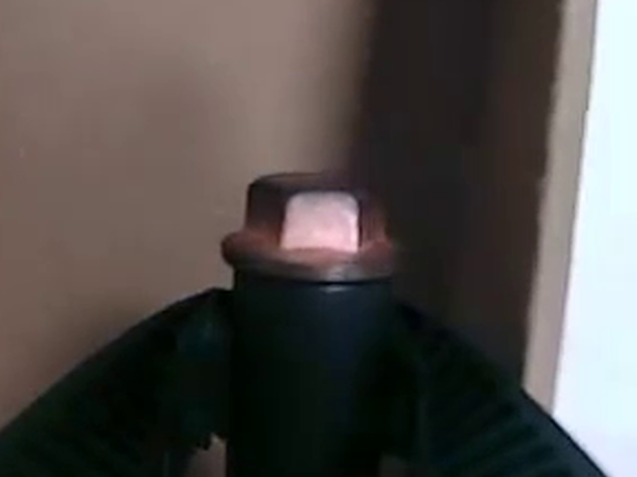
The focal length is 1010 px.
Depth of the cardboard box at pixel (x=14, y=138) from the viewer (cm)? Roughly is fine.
18 cm

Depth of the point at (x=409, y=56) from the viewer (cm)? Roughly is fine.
18 cm

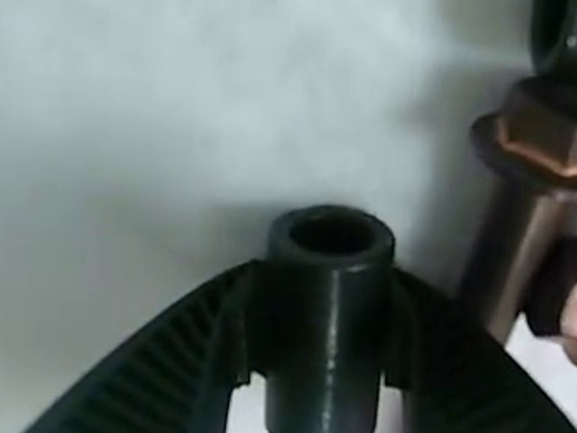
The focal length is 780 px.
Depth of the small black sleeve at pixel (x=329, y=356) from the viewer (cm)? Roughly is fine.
12 cm

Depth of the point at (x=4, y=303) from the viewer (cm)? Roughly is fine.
15 cm

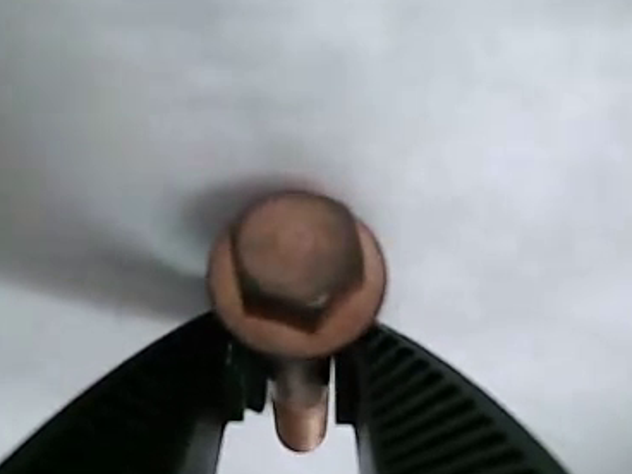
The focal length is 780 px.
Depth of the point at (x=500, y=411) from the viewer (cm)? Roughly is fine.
10 cm

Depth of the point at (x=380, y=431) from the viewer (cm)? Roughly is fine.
10 cm

